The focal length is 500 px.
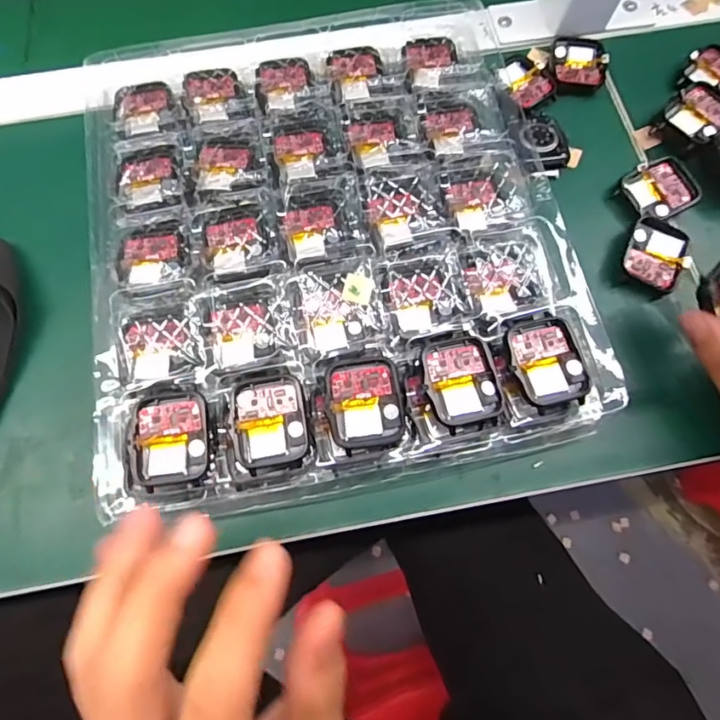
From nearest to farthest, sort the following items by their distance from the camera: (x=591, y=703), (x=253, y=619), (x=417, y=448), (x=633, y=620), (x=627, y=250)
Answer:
(x=253, y=619) < (x=417, y=448) < (x=627, y=250) < (x=591, y=703) < (x=633, y=620)

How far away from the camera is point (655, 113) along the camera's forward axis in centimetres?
32.6

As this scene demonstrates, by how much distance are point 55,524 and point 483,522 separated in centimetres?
33.3

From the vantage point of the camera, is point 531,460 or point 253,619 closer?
point 253,619

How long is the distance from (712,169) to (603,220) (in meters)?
0.08

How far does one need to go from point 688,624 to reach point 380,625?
552 mm

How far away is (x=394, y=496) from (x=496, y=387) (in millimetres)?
81

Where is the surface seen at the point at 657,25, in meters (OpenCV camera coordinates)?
(0.223, -0.253, 0.352)

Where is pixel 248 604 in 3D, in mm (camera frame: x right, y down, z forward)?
(-36, 76, 169)

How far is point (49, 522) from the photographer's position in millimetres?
279

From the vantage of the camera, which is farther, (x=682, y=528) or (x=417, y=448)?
(x=682, y=528)

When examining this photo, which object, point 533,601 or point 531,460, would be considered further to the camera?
point 533,601

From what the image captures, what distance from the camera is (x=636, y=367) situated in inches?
12.25

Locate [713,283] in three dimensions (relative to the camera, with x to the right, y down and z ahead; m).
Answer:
(0.175, -0.040, 0.251)

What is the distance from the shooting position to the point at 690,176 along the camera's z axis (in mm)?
314

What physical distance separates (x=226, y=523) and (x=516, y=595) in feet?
0.88

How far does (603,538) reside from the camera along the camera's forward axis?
1.02 meters

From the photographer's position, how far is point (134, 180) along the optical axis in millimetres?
289

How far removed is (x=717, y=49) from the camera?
1.115ft

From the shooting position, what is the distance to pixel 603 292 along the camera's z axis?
0.31m

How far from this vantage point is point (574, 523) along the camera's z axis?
1013mm

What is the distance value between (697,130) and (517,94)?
4.63 inches

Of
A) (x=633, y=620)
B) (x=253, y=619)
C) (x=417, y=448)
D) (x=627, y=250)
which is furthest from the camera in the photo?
(x=633, y=620)
